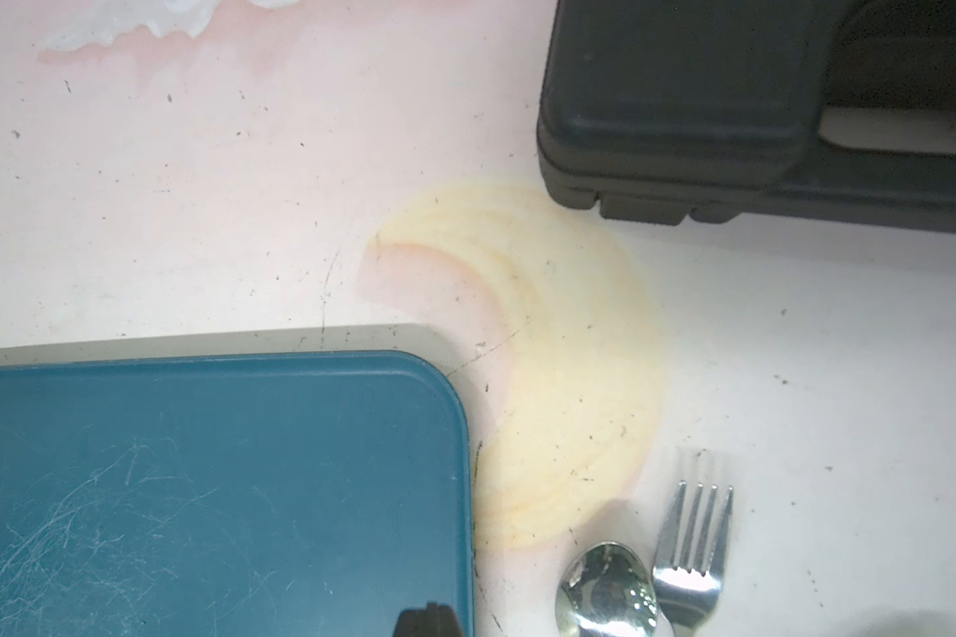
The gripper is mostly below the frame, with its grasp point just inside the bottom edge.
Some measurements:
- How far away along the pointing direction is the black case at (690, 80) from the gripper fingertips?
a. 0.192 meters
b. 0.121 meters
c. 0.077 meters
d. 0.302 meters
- c
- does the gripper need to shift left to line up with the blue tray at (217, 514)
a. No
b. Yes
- b
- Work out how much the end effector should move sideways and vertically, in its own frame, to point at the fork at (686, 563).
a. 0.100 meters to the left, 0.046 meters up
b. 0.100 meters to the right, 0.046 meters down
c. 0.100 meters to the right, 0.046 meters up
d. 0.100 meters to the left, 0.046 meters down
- b
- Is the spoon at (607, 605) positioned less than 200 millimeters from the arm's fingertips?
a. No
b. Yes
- b
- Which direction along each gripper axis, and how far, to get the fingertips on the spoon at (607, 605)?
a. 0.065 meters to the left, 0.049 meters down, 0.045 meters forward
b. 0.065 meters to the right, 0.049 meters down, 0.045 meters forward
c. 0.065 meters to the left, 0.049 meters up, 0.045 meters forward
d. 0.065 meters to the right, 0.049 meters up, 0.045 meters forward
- b
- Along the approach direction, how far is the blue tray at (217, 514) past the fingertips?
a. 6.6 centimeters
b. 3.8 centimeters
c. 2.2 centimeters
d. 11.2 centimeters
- d
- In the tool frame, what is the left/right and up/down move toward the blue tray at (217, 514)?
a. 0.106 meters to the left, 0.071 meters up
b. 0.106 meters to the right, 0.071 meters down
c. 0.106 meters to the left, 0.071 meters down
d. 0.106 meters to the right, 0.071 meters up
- c
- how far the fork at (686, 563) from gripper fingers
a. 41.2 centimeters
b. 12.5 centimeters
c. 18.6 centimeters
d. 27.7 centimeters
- b
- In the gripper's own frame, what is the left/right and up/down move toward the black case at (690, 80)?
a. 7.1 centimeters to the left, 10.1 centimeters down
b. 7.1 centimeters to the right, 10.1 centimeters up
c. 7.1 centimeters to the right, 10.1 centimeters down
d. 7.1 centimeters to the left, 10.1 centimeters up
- b
